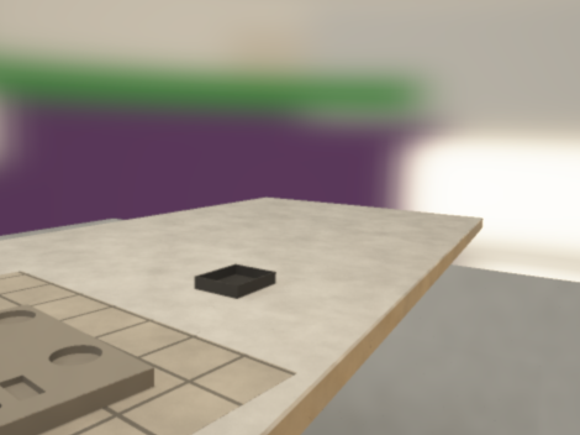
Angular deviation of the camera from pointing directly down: 82 deg
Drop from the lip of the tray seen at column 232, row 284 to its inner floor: 0.5 in
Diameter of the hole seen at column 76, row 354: 1.4 in
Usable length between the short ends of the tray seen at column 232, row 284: 2.9 in
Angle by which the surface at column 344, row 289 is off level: 0 deg
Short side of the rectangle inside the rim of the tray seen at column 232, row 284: 2.3 in
